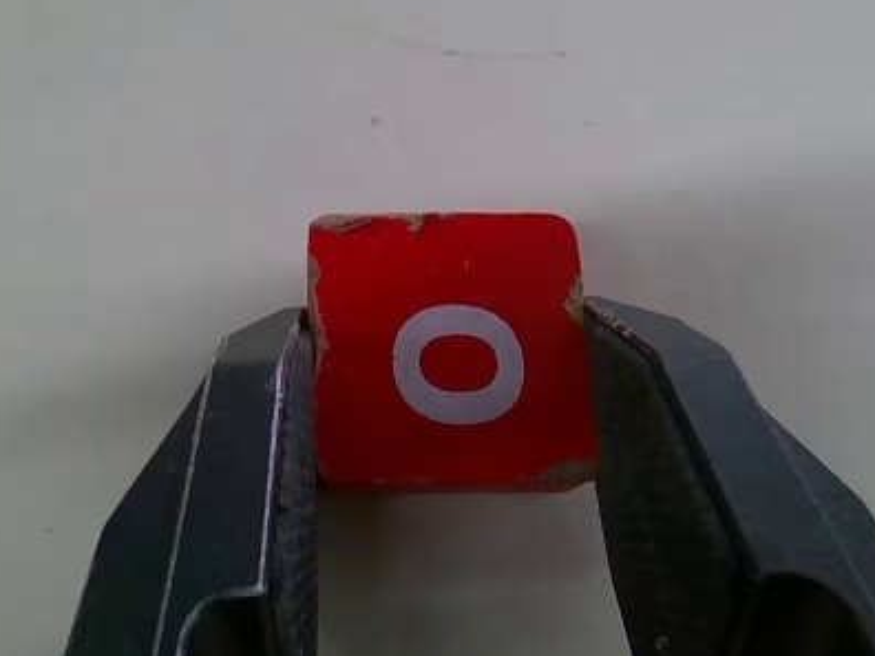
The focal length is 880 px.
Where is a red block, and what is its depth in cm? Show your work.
Location: (447, 316)
Opposite edges: (452, 215), (452, 489)
Size in the image = 489 - 215 = 274 px
Actual size ≈ 3.1 cm
Distance = focal length × actual size / size in the image = 880 × 3.1 / 274 = 10.0 cm
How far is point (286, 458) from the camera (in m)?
0.071
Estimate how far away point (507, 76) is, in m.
0.128
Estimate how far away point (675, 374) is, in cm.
7.4
